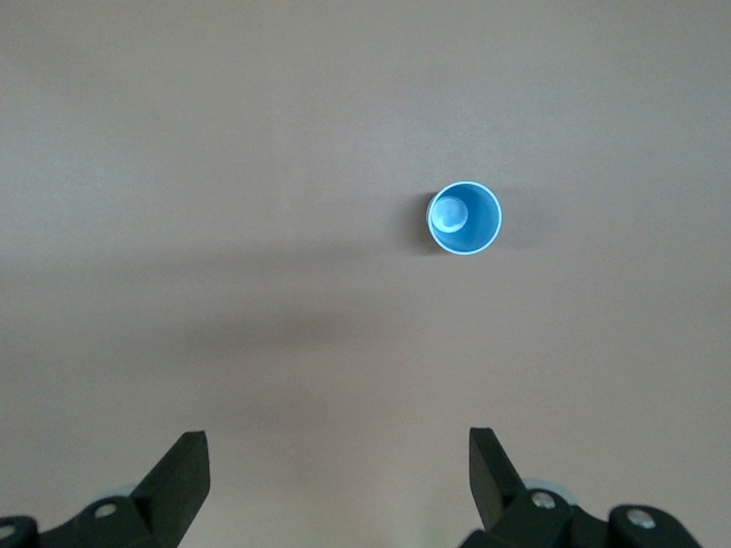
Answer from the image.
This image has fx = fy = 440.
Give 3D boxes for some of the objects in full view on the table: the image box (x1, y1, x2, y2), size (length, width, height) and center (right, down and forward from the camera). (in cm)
blue cup: [427, 182, 501, 255]; [8.1, 7.3, 7.2]; [11.9, -6.9, 54.0] cm

